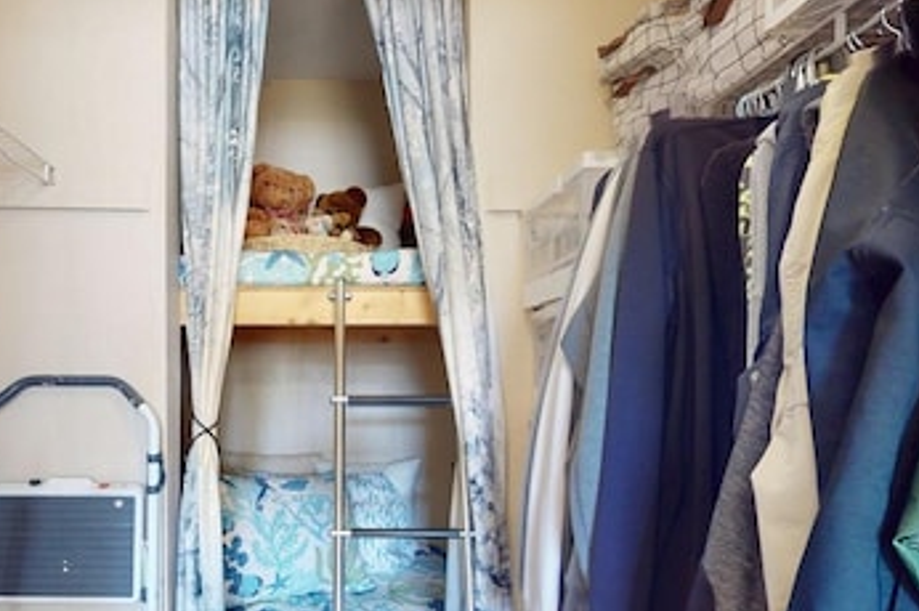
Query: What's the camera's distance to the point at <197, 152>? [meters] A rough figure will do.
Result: It's about 1.87 meters away.
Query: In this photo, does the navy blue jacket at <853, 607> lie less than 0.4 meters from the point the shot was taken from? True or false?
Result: false
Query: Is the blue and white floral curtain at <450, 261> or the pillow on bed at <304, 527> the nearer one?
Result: The blue and white floral curtain is closest.
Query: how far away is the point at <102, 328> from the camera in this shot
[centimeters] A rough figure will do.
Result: Looks like 183 centimeters.
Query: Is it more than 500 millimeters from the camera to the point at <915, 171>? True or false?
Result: true
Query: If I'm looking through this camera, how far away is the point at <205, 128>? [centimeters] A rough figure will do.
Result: Roughly 187 centimeters from the viewpoint.
